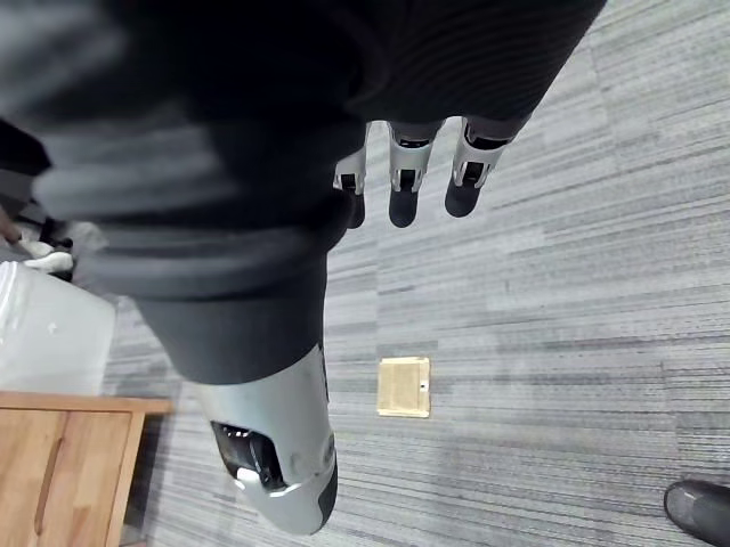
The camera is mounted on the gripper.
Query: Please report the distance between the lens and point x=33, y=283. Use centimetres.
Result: 134.5 cm.
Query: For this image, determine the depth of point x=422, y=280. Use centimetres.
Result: 76.7 cm.
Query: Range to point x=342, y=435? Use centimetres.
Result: 76.2 cm.
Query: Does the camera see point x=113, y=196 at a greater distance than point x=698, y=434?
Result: No.
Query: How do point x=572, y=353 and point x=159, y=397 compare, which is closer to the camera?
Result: Point x=572, y=353.
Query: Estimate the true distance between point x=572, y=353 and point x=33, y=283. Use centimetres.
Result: 180.9 cm.
